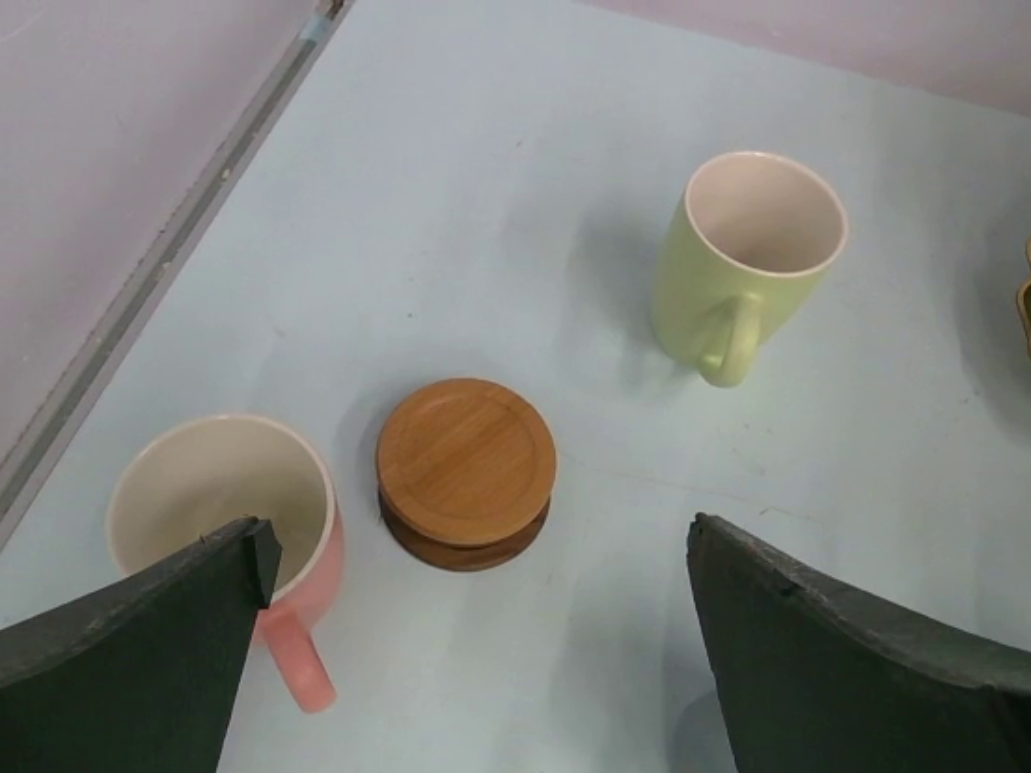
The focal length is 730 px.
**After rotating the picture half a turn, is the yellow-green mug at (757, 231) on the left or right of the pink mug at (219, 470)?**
left

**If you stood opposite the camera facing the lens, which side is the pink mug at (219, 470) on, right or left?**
right

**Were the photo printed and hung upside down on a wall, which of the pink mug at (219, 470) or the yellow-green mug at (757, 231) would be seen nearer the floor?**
the yellow-green mug

